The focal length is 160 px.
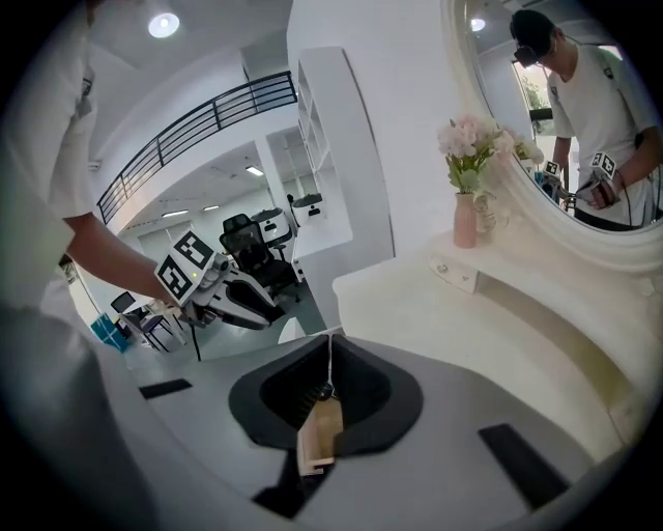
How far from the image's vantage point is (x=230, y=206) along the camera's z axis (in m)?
4.11

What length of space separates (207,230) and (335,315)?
5.18 m

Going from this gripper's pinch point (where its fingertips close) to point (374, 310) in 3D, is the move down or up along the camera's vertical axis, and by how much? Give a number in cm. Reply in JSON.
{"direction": "down", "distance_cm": 6.8}

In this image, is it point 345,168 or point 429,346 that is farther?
point 345,168

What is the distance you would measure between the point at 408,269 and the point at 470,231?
0.22 metres

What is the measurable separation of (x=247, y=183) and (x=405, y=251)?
182.17 inches

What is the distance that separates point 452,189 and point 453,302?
1.153ft

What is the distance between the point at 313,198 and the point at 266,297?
6.805ft

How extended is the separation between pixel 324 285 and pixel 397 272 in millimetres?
573

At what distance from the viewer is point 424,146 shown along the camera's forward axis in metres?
0.43

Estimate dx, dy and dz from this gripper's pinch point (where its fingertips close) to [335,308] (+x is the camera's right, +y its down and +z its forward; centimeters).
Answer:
(2.6, 27.0, 96.2)

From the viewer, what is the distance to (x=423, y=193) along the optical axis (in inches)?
21.52

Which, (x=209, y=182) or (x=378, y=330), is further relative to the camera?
(x=209, y=182)

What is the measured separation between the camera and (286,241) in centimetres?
220.3

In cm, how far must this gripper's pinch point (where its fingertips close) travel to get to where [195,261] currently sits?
20.3

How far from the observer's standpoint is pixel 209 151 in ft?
6.93

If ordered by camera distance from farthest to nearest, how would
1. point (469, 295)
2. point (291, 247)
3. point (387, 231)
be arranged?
1. point (291, 247)
2. point (387, 231)
3. point (469, 295)

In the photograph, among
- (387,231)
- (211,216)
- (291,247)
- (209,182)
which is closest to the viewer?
(387,231)

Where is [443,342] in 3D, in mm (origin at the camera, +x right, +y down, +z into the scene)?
(210, 152, 241)

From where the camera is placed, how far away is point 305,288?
2.00 m

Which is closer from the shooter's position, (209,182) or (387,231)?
(387,231)

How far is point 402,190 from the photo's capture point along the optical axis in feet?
2.23

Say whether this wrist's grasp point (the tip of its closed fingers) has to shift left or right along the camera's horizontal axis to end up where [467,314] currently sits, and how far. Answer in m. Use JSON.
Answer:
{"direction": "right", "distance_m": 0.298}

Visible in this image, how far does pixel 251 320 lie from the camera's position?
22.0cm

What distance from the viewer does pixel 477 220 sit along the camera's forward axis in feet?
0.94

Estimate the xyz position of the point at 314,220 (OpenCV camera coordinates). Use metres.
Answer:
(-0.251, -0.584, 2.148)

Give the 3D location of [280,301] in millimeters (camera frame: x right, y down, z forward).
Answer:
(-661, 496, 1907)
